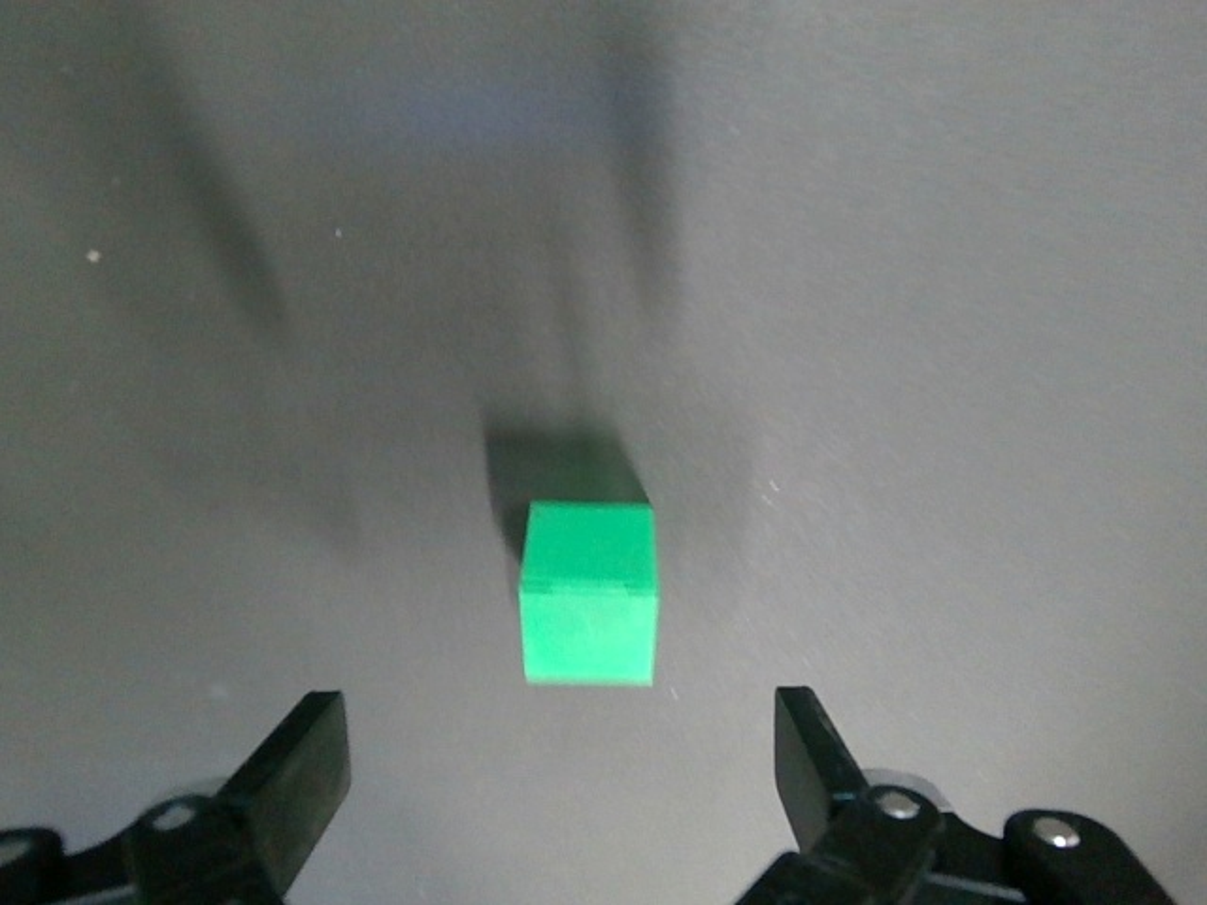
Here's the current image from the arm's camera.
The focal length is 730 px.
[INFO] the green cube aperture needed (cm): 3
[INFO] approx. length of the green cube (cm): 5
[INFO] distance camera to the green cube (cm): 18
